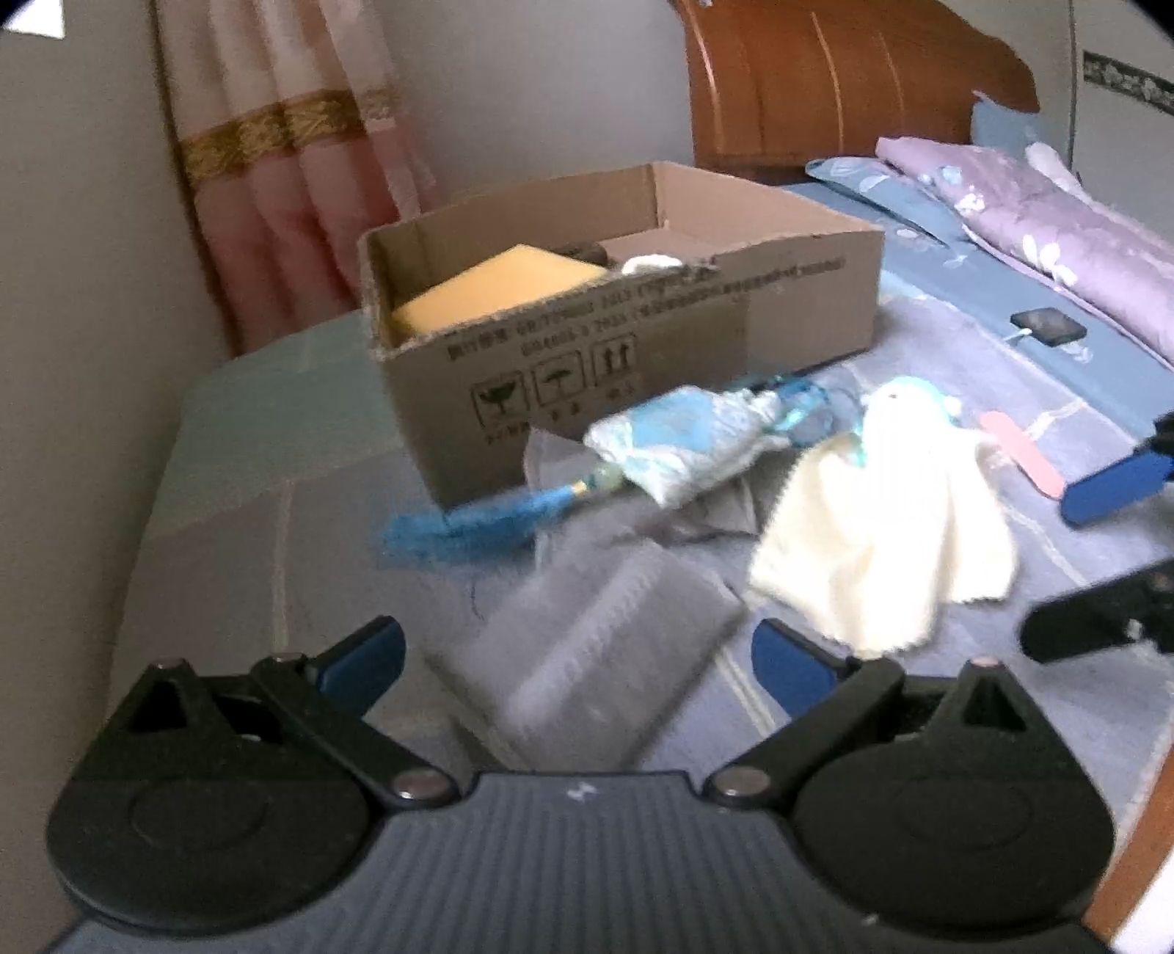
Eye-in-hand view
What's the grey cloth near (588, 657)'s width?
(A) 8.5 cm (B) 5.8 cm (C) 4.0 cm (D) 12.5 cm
(B) 5.8 cm
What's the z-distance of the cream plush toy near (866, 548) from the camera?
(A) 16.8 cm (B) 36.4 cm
(A) 16.8 cm
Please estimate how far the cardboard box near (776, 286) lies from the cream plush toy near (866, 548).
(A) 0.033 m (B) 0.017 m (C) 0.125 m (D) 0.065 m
(C) 0.125 m
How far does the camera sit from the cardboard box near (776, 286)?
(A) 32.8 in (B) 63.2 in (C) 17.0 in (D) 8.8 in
(D) 8.8 in
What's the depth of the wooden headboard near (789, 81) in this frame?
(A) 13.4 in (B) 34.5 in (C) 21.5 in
(B) 34.5 in
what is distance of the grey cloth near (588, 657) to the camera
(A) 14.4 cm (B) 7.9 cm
(A) 14.4 cm
